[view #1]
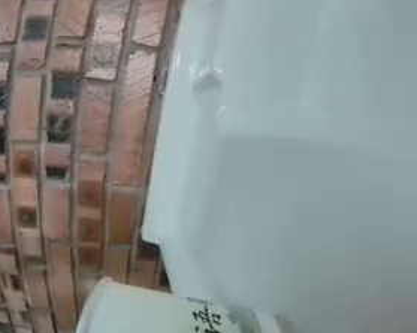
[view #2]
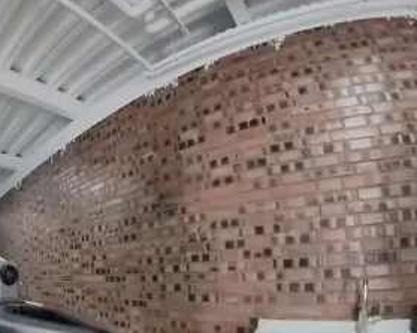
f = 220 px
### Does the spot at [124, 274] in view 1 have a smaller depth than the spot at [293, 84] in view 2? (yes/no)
Yes.

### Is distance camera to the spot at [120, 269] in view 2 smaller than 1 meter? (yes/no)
No.

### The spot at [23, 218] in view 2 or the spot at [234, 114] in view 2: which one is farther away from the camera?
spot at [23, 218] in view 2

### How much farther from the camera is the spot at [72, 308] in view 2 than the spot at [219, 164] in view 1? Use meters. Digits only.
1.319

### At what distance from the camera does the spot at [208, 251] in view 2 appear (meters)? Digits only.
1.229

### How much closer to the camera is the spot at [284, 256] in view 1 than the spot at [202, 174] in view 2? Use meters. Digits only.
1.272

